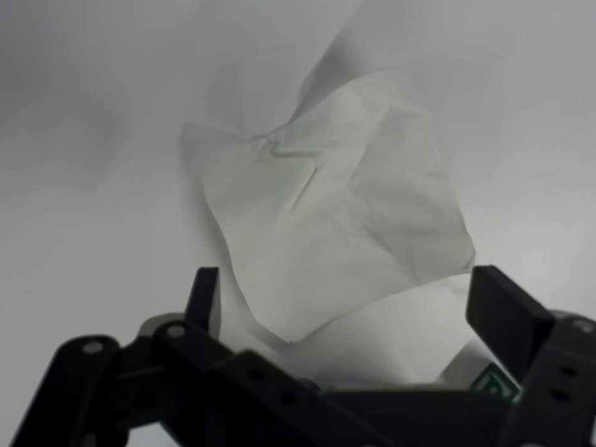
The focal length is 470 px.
width across the white napkin at 330,197: 11.0 cm
the white napkin at 330,197 camera distance: 24.1 cm
